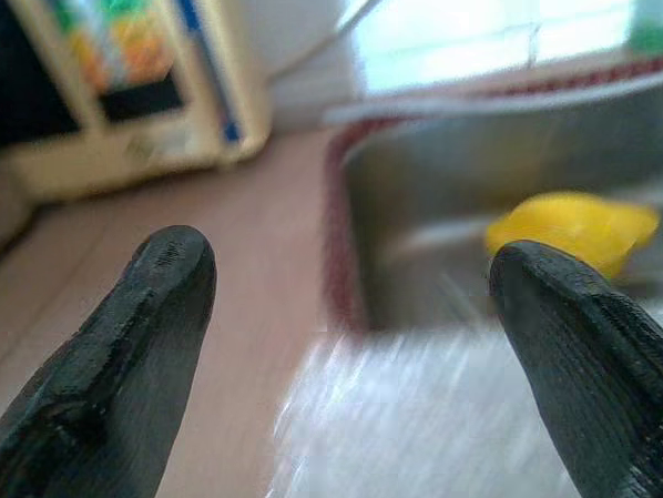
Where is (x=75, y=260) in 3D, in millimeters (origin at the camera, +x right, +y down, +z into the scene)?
(-191, 8, 332)

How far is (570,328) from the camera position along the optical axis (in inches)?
2.92

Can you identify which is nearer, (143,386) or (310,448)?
(143,386)

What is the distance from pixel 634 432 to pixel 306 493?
9.5cm

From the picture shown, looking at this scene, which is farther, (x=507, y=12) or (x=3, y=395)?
(x=507, y=12)

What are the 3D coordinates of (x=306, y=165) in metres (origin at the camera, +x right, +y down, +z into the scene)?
(-0.022, -0.074, 0.396)

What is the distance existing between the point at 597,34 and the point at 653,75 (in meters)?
0.10

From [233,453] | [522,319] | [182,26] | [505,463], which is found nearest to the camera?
[522,319]

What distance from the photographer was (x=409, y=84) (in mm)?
516

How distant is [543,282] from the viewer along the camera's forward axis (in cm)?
8.3

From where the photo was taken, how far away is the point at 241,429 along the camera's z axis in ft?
0.60

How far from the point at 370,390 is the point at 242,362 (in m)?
0.08

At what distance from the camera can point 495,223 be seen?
46.0 cm

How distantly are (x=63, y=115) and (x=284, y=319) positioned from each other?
0.27 m

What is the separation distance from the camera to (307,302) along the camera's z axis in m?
0.25

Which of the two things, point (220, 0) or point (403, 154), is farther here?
point (403, 154)

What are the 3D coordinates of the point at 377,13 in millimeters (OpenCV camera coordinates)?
(49, -253, 474)

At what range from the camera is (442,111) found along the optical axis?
0.44 metres

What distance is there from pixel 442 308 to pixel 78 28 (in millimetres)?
385

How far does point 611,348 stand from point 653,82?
464mm

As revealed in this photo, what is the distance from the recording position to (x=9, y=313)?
0.29m

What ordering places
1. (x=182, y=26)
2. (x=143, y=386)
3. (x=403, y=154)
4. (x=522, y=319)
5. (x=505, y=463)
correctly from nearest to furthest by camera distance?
(x=143, y=386) → (x=522, y=319) → (x=505, y=463) → (x=182, y=26) → (x=403, y=154)

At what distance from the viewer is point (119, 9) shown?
31.7 centimetres
